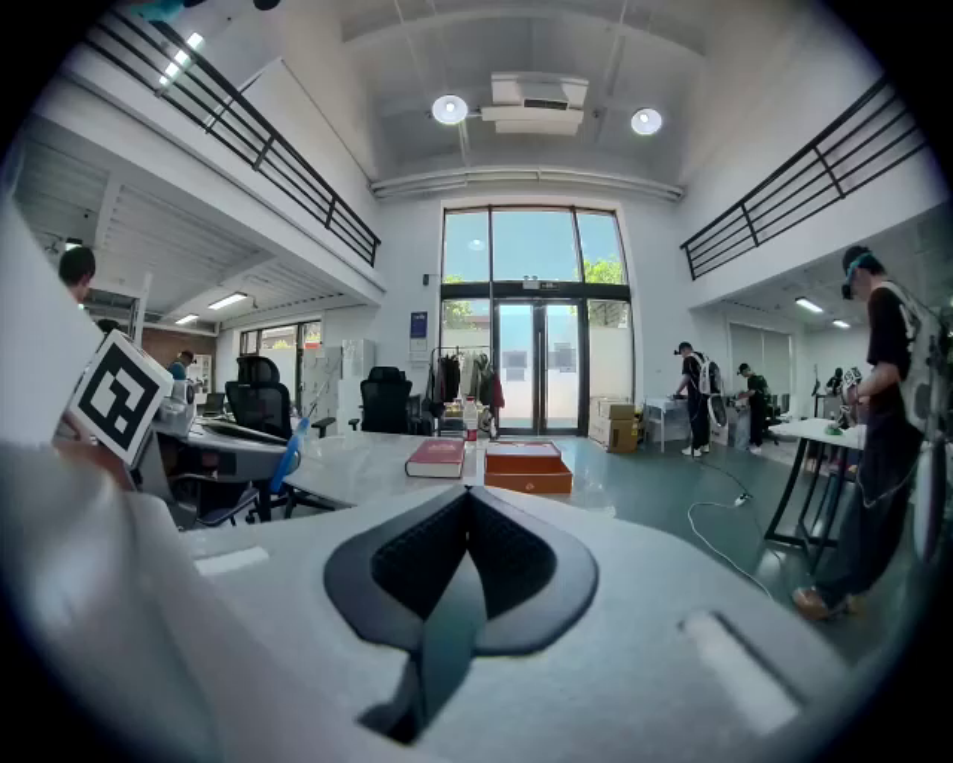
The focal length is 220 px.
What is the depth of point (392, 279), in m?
3.730
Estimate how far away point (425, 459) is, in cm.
67.6
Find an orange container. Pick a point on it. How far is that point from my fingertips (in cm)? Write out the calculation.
Where the fingertips would meet: at (460, 482), depth ≈ 10.7 cm
Orange container: at (524, 467), depth ≈ 67.2 cm
Forward = object depth - fingertip depth = 67.2 - 10.7 = 56.5 cm
Right of the fingertips ≈ 16.8 cm
Down from the fingertips ≈ 23.1 cm
Distance = √(forward² + right² + down²) = √(56.5² + 16.8² + 23.1²) = 63.3 cm
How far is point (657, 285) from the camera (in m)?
3.178
